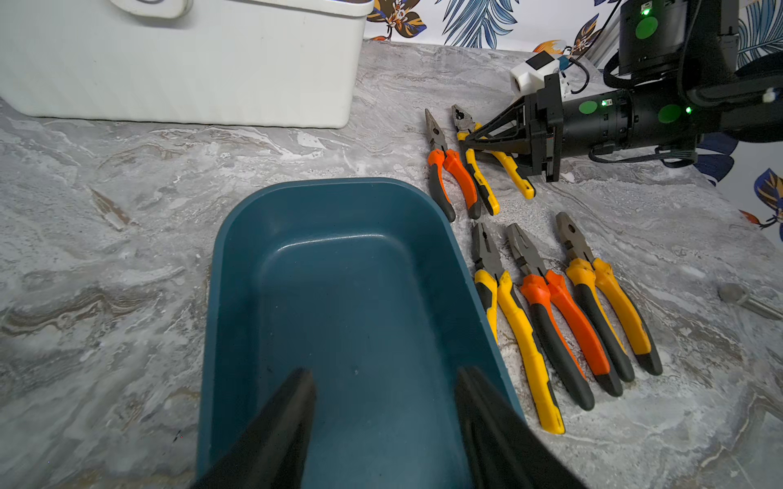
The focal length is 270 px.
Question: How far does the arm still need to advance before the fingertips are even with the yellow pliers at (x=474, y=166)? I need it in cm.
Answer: 26.7

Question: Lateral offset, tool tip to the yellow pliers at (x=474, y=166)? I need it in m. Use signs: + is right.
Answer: 0.108

